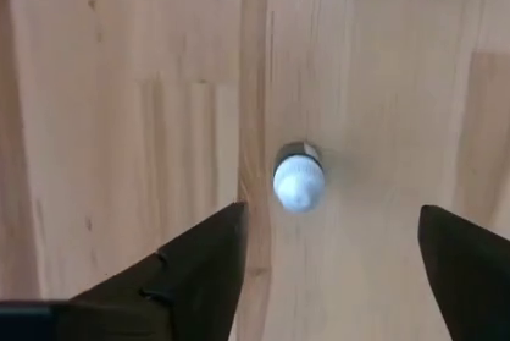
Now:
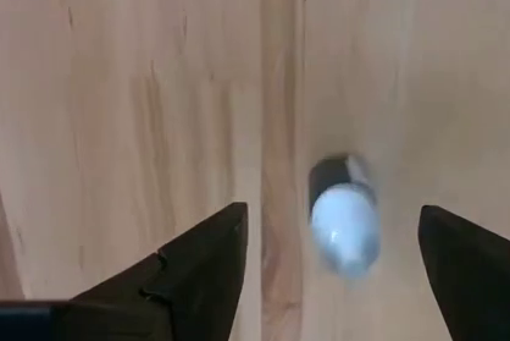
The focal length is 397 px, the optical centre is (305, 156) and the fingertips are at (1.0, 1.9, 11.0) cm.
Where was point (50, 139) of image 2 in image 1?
[74, 130]
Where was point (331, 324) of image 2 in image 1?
[294, 289]
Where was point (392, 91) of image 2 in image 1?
[337, 96]
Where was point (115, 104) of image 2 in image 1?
[126, 102]
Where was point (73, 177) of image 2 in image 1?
[89, 160]
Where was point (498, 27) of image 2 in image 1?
[412, 48]
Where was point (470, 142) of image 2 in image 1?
[397, 136]
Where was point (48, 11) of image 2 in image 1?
[81, 30]
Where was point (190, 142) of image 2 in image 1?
[184, 133]
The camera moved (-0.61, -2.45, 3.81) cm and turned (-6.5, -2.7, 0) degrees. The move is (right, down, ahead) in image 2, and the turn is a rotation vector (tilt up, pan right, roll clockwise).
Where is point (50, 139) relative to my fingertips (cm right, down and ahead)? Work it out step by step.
In image 1: (74, 130)
Lens distortion: small
With the camera's turn undone = (74, 130) rotated by (6.5, 2.7, 0) degrees = (95, 85)
Disparity in y = 85 − 139 = -54 px
Pixels from centre = 85 − 156 = -71 px
Depth = (focal length × move down − pixels from centre × move ahead) / disparity = (397 × (-2.45) − (-71) × 3.81) / (-54) = (-972.65 − (-270.51)) / (-54) = -702.14 / (-54) = 13.0 cm
Right of the camera ≈ -8.5 cm
Down from the camera ≈ -0.5 cm
Offset = (right, down, depth) − fingertips = (-8.5, -0.5, 13.0) − (1.0, 1.9, 11.0) = (-9.5, -2.4, 2.0) cm
Between the fingers? no
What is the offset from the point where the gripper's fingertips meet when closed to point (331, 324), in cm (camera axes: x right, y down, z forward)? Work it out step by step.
In image 1: (294, 289)
Lens distortion: small
With the camera's turn undone = (294, 289) rotated by (6.5, 2.7, 0) degrees = (313, 241)
Disparity in y = 241 − 324 = -83 px
Pixels from centre = 241 − 156 = 85 px
Depth = (focal length × move down − pixels from centre × move ahead) / disparity = (397 × (-2.45) − 85 × 3.81) / (-83) = (-972.65 − 323.85) / (-83) = -1296.5 / (-83) = 15.6 cm
Right of the camera = (x − centre x) × depth / focal length = (331 − 305) × 15.6 / 397 = 1.0 cm
Down from the camera = (y − centre y) × depth / focal length = (324 − 156) × 15.6 / 397 = 6.6 cm
Offset = (right, down, depth) − fingertips = (1.0, 6.6, 15.6) − (1.0, 1.9, 11.0) = (0.0, 4.7, 4.6) cm
Between the fingers? no
